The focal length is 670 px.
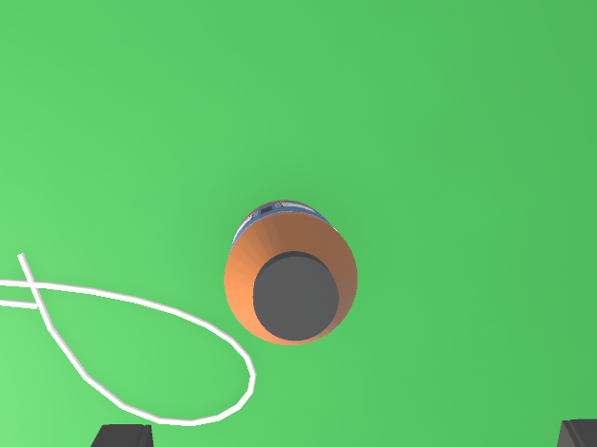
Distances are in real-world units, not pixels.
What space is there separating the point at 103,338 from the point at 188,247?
6.3cm

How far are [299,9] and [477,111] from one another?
10.4cm

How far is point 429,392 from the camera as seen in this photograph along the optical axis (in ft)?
1.172

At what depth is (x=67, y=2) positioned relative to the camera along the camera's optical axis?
0.326 m

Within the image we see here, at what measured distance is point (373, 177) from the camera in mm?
343

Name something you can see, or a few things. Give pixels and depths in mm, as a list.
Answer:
- bottle (289,274): 232 mm

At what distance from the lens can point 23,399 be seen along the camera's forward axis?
1.132 ft

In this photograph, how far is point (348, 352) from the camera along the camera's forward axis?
1.155ft

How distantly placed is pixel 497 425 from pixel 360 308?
0.101 metres

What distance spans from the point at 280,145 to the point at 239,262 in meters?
0.098

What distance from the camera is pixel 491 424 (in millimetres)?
361

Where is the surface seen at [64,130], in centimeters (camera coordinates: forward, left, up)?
(33.2, 11.5, 4.5)

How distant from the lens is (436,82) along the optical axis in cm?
34.0

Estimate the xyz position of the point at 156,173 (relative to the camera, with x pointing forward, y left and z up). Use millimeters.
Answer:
(337, 71, 25)

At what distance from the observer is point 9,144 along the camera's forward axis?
1.087 feet
